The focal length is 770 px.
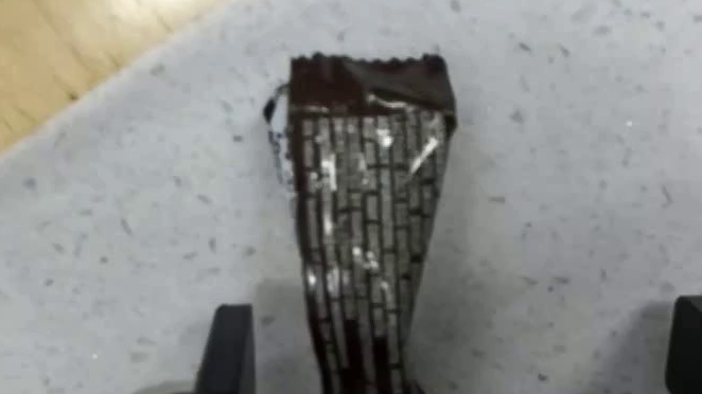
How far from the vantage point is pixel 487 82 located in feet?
0.52

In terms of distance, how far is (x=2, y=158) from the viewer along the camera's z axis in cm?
16.5

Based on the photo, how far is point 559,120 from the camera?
6.23 inches

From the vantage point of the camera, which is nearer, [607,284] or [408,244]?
[408,244]

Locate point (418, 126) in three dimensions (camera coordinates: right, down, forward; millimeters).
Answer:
(12, -12, 137)

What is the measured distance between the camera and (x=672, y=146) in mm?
159

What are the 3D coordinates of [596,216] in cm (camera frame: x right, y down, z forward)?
(5.1, 0.4, 16.3)

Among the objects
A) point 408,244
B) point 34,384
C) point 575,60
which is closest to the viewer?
point 408,244

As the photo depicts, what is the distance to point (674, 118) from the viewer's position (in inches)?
6.20

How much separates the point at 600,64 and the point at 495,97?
0.02 m

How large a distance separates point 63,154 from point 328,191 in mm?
64

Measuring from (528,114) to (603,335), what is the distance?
0.169 ft

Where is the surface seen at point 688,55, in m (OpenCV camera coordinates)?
(0.065, -0.027, 0.155)

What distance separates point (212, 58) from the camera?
0.16m

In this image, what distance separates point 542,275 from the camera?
0.17m

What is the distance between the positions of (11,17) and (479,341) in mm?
240

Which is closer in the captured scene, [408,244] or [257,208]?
[408,244]

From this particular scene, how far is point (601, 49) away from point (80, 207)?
0.370 feet

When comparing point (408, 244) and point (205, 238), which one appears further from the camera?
point (205, 238)

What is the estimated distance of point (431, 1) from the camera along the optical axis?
6.06 inches

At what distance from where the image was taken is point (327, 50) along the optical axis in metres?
0.16

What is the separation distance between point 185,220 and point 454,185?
58mm

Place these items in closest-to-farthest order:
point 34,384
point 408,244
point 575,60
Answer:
point 408,244 < point 575,60 < point 34,384
